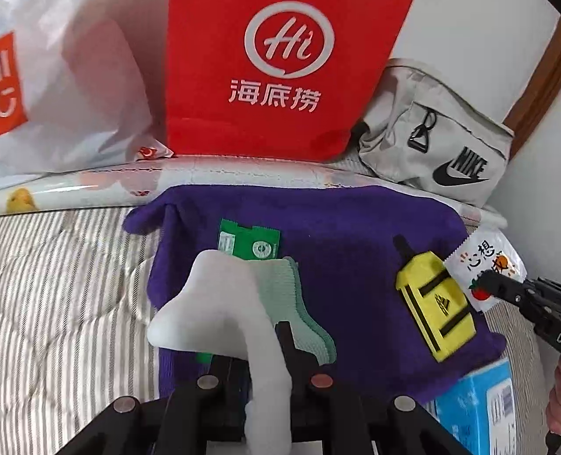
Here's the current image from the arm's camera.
(1) The surface at (288, 34) or the surface at (466, 152), which one's closer?
a: the surface at (466, 152) b: the surface at (288, 34)
Solution: b: the surface at (288, 34)
(2) The surface at (106, 228) or the surface at (292, 379), which one's closer?
a: the surface at (106, 228) b: the surface at (292, 379)
Solution: b: the surface at (292, 379)
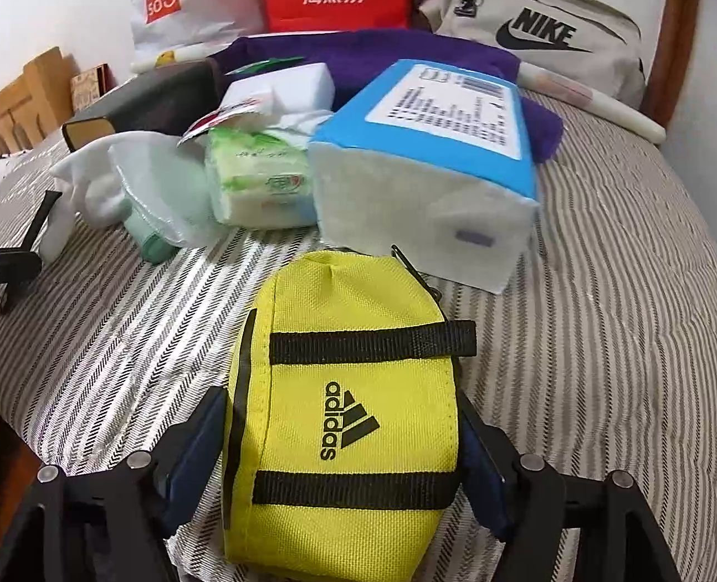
(3) The surface at (141, 446) or the surface at (575, 214), which one's closer?
a: the surface at (575, 214) b: the surface at (141, 446)
Solution: b: the surface at (141, 446)
(4) The surface at (119, 88) or the surface at (383, 344), which one's closer?
a: the surface at (119, 88) b: the surface at (383, 344)
Solution: b: the surface at (383, 344)
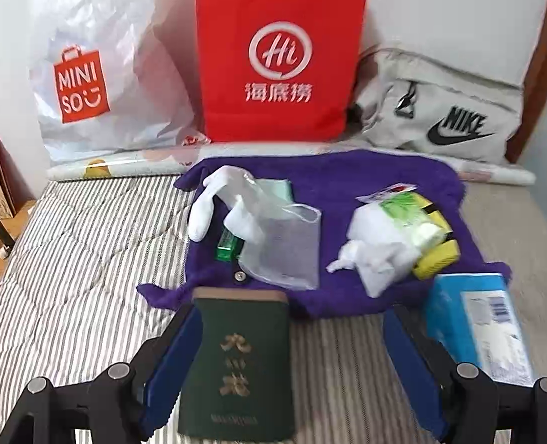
(5) The surface at (281, 437) or the surface at (488, 127), which one's closer?
a: the surface at (488, 127) b: the surface at (281, 437)
Solution: b: the surface at (281, 437)
(6) The surface at (383, 92) or the surface at (260, 15), which one's closer?
a: the surface at (383, 92) b: the surface at (260, 15)
Solution: b: the surface at (260, 15)
